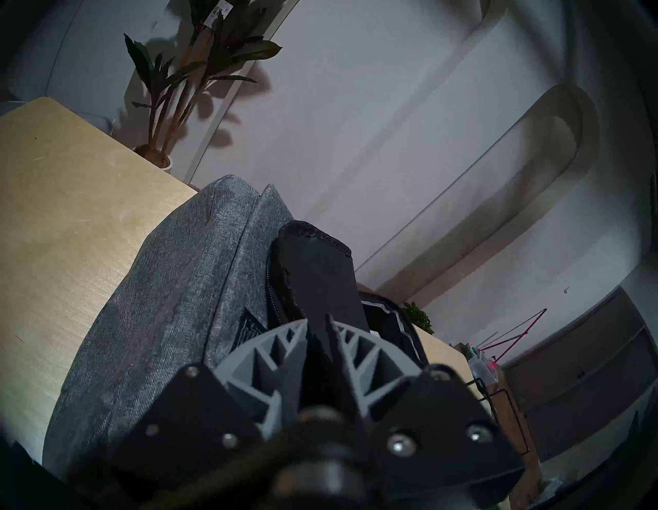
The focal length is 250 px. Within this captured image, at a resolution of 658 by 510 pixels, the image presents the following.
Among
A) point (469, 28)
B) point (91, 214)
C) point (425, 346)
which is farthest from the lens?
point (469, 28)

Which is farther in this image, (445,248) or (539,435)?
(539,435)

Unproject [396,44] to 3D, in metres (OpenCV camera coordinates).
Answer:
(0.380, -1.104, 1.165)

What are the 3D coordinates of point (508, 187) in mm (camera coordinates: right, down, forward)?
(1353, -490, 1684)

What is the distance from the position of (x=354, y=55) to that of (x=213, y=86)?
0.746 meters

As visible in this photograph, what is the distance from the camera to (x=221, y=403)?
0.208 feet

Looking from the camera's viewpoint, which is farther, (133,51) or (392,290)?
(392,290)

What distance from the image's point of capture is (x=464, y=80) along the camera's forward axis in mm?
1121

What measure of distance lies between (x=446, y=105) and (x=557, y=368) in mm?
3790

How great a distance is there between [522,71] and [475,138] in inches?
18.10

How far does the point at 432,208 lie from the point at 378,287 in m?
0.857

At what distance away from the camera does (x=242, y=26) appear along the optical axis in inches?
35.72

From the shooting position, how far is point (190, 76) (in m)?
0.988

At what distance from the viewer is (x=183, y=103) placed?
1.092 meters

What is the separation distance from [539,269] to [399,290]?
1.249 m

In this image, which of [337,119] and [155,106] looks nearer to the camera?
[155,106]

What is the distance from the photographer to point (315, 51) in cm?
118.5

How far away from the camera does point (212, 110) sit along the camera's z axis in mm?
1184

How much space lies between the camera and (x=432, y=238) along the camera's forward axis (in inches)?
76.58

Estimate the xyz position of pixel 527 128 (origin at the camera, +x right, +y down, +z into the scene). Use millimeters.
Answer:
(1350, -836, 1420)

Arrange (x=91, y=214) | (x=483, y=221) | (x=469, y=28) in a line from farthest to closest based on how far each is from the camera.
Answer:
(x=483, y=221)
(x=469, y=28)
(x=91, y=214)

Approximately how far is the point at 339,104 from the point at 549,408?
431.9 centimetres

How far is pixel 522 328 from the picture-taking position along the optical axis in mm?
2856
